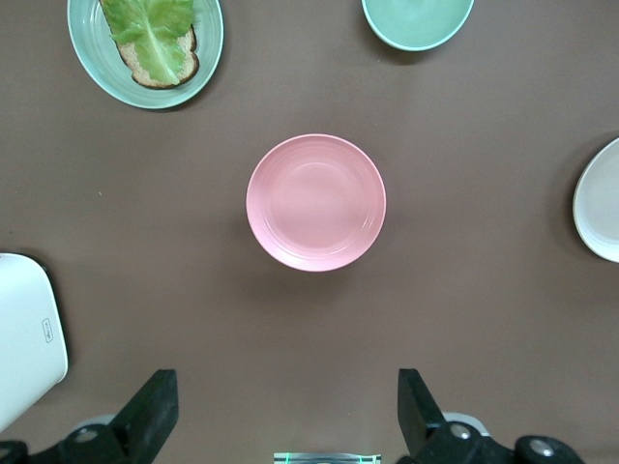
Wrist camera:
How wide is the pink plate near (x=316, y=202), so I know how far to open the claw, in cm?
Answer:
19.6
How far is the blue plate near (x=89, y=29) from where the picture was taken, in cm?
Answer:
49.1
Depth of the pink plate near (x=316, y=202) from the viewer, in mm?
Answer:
556
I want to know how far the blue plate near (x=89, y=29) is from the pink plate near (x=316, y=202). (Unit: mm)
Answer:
380
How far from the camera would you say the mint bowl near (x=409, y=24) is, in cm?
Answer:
47.9
